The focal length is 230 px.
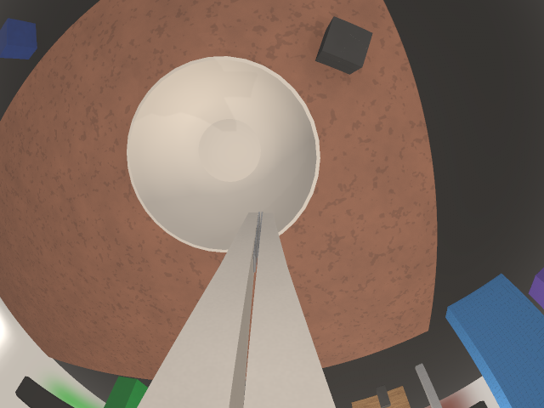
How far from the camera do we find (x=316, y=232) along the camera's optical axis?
0.905ft

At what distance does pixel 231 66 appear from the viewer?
0.17 m

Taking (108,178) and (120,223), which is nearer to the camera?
(108,178)

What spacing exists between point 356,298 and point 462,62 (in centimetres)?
118.2

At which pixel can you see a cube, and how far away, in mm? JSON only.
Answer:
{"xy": [343, 46], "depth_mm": 168}

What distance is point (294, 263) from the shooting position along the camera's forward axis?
0.29m

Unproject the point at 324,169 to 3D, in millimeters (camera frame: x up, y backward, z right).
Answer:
(38, -249, 57)

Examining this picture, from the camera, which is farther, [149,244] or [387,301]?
[387,301]

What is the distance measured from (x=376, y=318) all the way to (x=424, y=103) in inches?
35.50

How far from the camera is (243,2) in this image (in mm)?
184

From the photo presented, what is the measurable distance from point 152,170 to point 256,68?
14.0cm

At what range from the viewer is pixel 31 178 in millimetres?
255

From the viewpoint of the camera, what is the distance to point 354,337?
34.9 centimetres

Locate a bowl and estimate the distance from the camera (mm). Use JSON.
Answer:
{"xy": [222, 150], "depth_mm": 240}

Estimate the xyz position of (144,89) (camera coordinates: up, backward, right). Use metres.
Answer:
(0.132, -0.218, -0.148)

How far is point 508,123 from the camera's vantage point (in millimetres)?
757

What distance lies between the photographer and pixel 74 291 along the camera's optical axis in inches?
13.45

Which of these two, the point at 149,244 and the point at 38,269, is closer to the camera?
the point at 149,244

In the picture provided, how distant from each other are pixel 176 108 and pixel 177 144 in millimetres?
41
